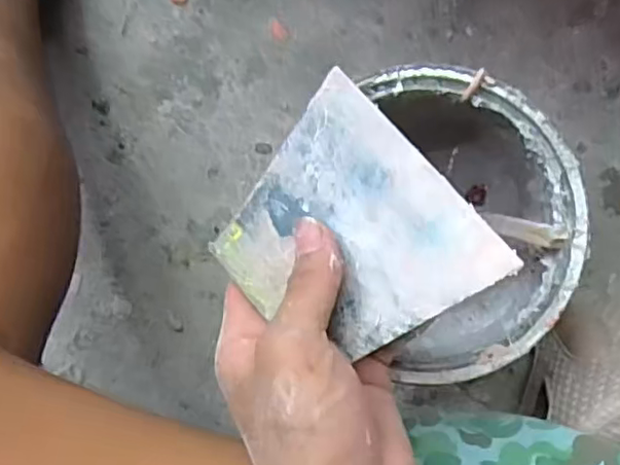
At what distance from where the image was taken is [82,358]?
59.1 cm

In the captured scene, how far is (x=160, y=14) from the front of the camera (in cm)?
55.2

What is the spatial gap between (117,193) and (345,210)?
13.84 inches

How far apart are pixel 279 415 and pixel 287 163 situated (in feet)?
0.37

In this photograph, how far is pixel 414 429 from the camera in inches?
13.50

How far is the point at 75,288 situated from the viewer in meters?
0.58

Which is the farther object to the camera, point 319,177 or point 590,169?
point 590,169

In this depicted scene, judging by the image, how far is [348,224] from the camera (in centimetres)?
27.6

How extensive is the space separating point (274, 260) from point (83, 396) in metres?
0.16

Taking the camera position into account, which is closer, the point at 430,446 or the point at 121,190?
the point at 430,446

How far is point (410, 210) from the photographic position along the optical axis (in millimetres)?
266

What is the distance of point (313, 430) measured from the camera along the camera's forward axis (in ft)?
0.73

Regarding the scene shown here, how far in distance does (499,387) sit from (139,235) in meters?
0.34

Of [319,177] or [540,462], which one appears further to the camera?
[540,462]

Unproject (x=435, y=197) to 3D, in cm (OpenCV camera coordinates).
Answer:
(5.3, -1.5, 26.2)

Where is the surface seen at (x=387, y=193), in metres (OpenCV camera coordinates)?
(0.033, -0.017, 0.270)

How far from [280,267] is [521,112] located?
0.15 meters

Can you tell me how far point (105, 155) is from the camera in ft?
1.87

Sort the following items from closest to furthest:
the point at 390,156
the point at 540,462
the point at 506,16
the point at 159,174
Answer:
1. the point at 390,156
2. the point at 540,462
3. the point at 506,16
4. the point at 159,174

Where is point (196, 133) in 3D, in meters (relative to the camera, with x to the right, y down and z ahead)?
(-0.098, -0.086, 0.553)

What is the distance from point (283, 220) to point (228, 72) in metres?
0.30

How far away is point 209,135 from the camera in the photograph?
0.55 meters

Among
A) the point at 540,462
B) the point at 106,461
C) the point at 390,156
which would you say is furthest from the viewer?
the point at 106,461
